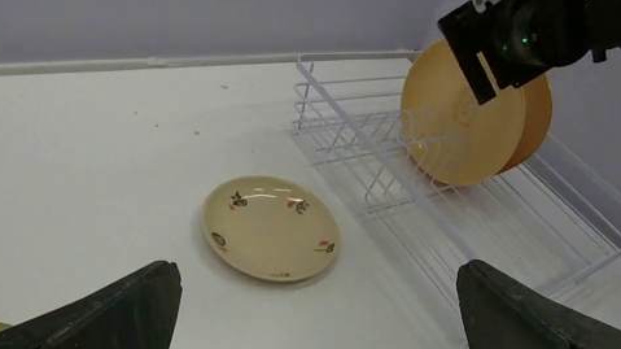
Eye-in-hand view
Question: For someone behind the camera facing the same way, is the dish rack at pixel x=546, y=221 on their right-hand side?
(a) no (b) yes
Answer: b

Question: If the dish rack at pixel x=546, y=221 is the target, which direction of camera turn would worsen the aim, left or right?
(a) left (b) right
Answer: a

